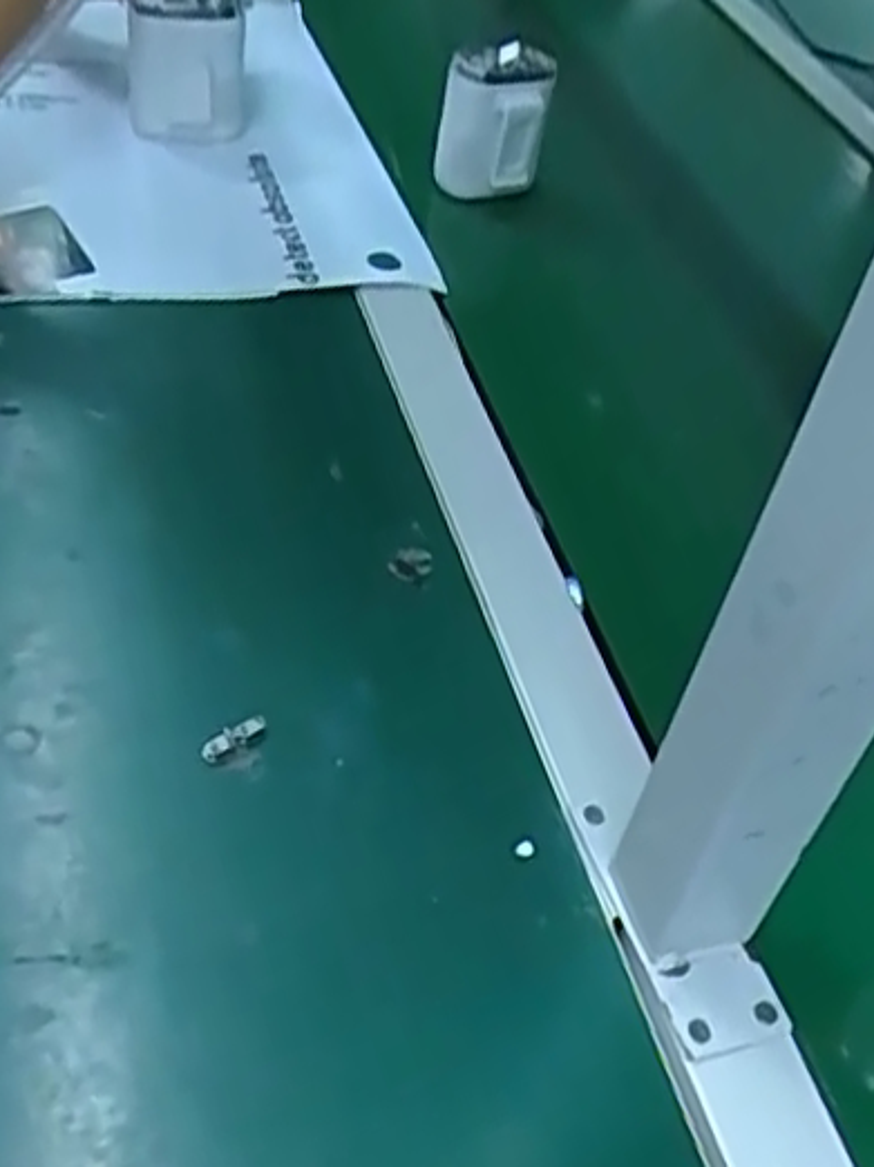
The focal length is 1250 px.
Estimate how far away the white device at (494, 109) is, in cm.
73.9
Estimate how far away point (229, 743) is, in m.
0.446
